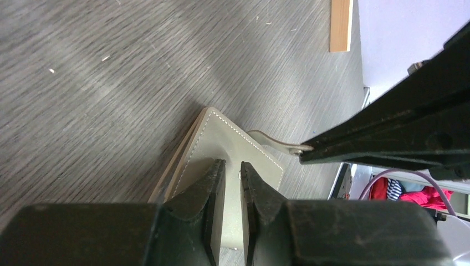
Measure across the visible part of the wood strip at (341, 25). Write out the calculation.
True size ≈ 2.6 cm
Endpoints: (330, 25), (351, 26)
Apparent size = √((351 − 330)² + (26 − 25)²) = 21 px
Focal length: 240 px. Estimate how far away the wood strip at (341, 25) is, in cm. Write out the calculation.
Depth = focal length × true size / apparent size = 240 × 2.6 / 21 = 29.7 cm
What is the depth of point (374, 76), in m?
0.53
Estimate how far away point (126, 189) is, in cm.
12.2
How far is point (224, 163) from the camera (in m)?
0.14
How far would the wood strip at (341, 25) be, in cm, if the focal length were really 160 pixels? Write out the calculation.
Depth = focal length × true size / apparent size = 160 × 2.6 / 21 = 19.8 cm
